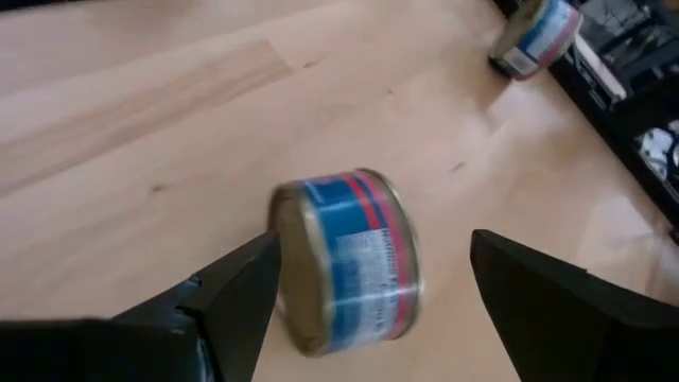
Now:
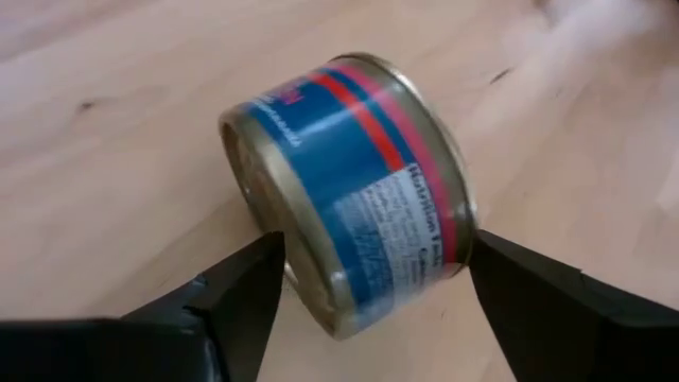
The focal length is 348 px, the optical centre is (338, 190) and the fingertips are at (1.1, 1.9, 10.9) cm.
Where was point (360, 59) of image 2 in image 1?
[371, 173]
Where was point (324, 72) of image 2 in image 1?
[348, 175]
